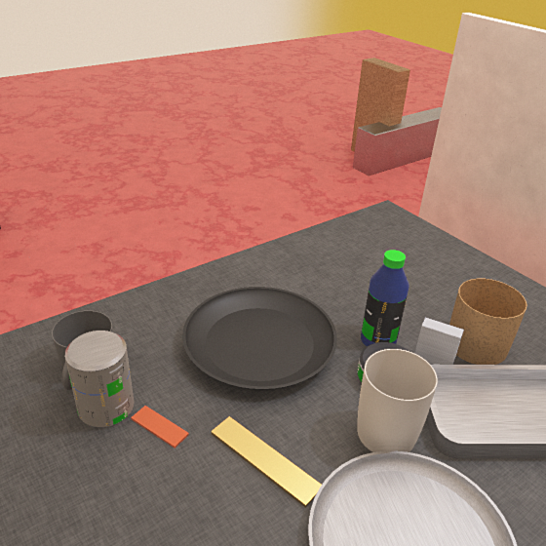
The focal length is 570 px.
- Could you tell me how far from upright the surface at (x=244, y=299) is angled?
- 61°
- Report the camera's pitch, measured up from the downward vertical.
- 55°
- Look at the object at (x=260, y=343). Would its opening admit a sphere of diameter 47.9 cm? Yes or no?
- No
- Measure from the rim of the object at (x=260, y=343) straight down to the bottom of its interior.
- 2.0 cm
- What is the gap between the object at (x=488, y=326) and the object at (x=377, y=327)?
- 7.9 cm
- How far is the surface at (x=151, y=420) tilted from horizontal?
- 0°
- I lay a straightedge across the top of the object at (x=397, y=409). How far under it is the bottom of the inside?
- 10.7 cm
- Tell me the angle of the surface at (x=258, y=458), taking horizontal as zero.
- 0°
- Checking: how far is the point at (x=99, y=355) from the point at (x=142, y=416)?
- 11.5 cm
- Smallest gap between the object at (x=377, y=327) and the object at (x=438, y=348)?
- 3.5 cm
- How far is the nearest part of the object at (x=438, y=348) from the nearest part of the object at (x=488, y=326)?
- 2.7 cm
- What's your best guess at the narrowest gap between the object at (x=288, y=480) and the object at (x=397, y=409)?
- 8.6 cm
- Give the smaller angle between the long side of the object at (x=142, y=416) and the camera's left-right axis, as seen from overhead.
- 35°
